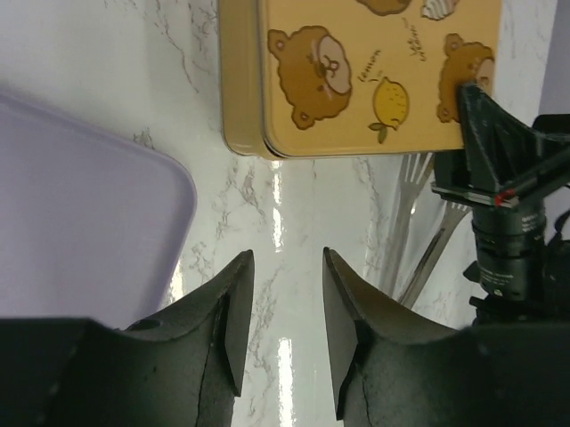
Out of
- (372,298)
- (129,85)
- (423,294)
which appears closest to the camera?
(372,298)

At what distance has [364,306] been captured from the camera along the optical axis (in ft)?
0.285

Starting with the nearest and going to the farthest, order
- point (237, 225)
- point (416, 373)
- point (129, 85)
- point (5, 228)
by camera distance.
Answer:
point (416, 373) → point (5, 228) → point (129, 85) → point (237, 225)

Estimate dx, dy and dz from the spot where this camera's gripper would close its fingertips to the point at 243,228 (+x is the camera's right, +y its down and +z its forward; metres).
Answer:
(-0.038, -0.007, 0.153)

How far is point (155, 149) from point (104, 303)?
11.4 cm

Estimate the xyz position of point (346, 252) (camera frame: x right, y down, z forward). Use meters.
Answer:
(0.062, 0.041, 0.387)

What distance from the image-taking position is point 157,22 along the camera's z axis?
228mm

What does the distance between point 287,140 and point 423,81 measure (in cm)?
11.0

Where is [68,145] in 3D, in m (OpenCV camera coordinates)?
(-0.136, -0.043, 0.211)

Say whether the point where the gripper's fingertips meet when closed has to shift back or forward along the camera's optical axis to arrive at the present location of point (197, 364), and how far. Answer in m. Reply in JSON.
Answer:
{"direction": "back", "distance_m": 0.090}

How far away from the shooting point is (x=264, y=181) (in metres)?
0.305

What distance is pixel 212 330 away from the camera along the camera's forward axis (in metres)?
0.074

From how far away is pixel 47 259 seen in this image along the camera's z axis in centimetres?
21.8

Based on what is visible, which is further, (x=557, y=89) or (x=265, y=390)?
(x=557, y=89)

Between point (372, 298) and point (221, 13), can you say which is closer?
point (372, 298)

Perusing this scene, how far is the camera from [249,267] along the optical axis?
13.1 cm

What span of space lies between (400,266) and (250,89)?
1.067 feet

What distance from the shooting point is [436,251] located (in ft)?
1.517

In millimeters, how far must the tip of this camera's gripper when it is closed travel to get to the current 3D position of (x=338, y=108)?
114

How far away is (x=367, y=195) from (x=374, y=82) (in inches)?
7.02

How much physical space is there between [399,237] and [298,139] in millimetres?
276

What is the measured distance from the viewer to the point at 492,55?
0.263 meters

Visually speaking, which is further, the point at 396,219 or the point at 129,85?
the point at 396,219

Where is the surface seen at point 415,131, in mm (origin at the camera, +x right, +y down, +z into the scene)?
(88, -59, 244)

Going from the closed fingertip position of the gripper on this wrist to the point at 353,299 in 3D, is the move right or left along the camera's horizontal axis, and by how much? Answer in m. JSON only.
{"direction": "right", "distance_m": 0.018}

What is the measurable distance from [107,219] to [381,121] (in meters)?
0.195

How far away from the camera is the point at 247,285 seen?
125 mm
